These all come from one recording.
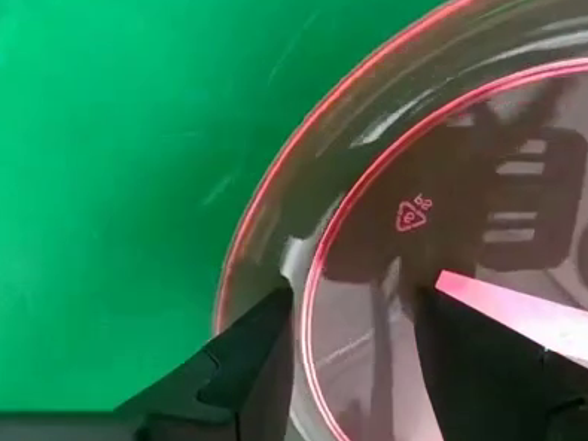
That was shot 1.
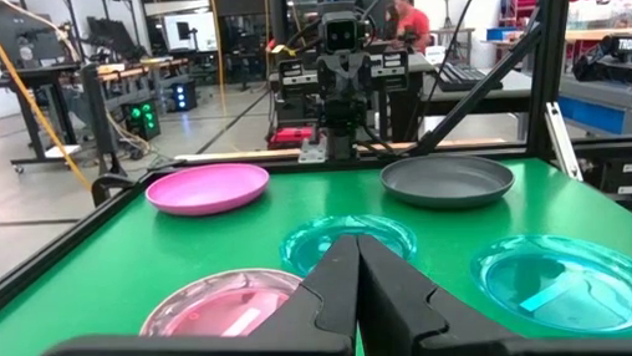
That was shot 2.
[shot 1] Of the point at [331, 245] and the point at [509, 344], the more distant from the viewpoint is the point at [331, 245].
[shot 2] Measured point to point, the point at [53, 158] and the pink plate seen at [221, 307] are 4.255 m apart.
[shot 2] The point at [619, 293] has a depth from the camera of 0.346 m.
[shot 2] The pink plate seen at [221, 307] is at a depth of 0.385 m.
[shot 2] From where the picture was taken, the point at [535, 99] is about 0.713 m away.
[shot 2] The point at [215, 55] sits 4.909 m from the camera.
